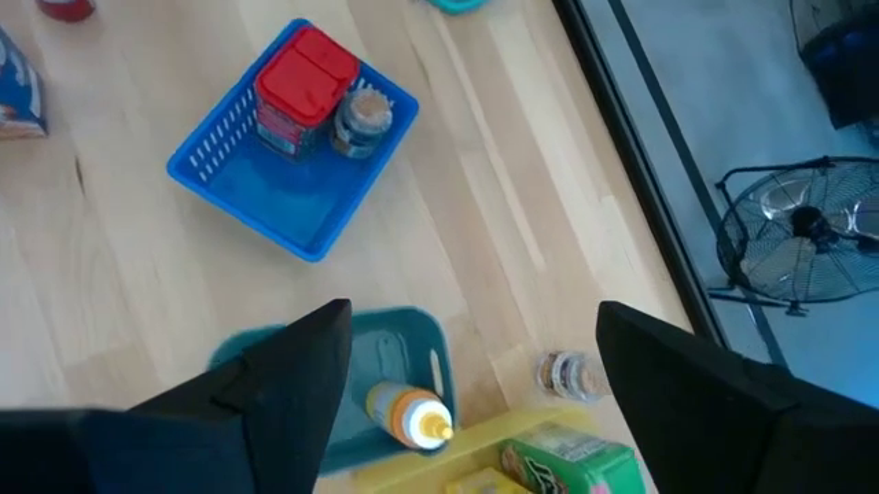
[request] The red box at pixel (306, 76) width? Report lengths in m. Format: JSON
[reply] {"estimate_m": 0.049}
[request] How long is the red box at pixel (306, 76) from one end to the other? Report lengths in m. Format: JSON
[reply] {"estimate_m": 0.089}
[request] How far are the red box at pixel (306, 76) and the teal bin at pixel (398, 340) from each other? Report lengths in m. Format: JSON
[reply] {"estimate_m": 0.208}
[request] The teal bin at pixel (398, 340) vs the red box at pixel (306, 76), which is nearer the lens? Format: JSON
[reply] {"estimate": "red box"}
